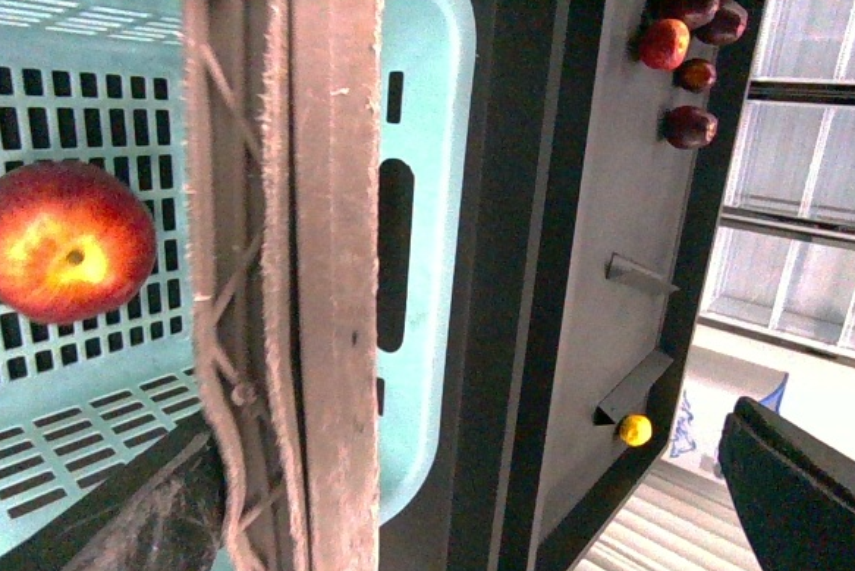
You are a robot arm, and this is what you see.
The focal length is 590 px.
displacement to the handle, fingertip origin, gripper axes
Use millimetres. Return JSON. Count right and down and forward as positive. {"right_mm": -24, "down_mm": -27, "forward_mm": -5}
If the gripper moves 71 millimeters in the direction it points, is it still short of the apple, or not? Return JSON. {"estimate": true}
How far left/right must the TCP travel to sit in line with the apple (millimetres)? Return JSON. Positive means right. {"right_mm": -170}
